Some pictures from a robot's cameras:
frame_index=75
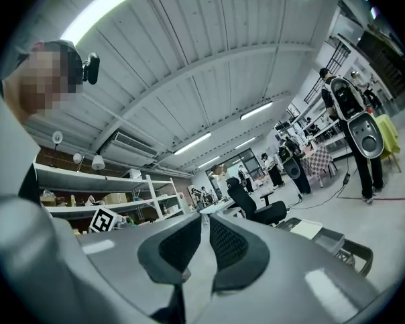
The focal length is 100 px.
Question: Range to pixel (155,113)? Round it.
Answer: about 1.8 m

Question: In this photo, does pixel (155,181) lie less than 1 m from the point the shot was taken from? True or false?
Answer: false

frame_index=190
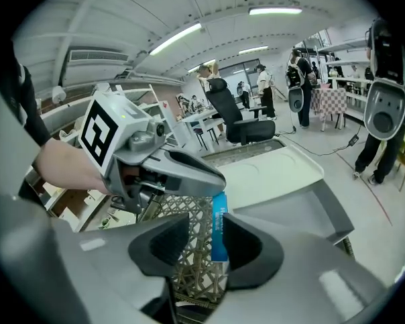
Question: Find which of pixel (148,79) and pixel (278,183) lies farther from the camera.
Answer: pixel (148,79)

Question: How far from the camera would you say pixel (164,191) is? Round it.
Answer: about 0.1 m

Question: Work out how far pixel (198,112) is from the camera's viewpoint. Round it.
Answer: about 2.0 m

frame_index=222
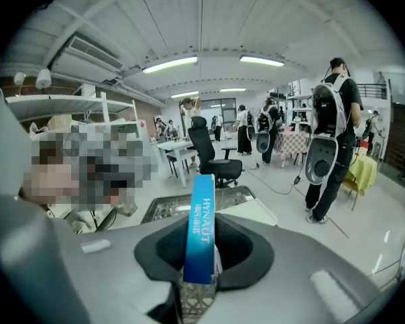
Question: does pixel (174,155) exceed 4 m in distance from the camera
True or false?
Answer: false

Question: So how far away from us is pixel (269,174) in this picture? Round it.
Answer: about 1.8 m

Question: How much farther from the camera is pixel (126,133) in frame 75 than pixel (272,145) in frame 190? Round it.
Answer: 1.4 m

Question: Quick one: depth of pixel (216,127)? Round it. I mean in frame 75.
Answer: about 2.9 m

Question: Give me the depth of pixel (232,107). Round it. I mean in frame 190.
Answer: about 1.1 m

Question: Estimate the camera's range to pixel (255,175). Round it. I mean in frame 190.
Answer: about 0.2 m

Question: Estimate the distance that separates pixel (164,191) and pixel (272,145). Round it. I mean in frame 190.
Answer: about 0.5 m

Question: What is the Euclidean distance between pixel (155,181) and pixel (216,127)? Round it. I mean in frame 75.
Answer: about 2.3 m

